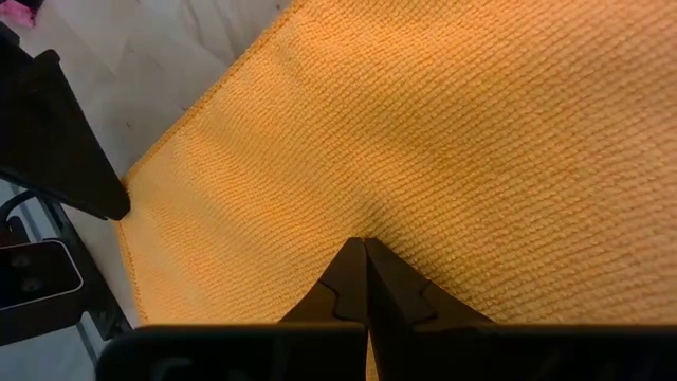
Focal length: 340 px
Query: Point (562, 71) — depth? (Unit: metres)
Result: approx. 0.084m
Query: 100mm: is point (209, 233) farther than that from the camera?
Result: yep
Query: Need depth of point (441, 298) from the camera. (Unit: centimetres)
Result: approx. 6.7cm
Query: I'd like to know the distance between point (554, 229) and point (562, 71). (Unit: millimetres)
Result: approx. 39mm
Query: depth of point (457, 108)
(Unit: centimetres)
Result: approx. 9.6cm
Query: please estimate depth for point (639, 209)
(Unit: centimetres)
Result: approx. 7.7cm
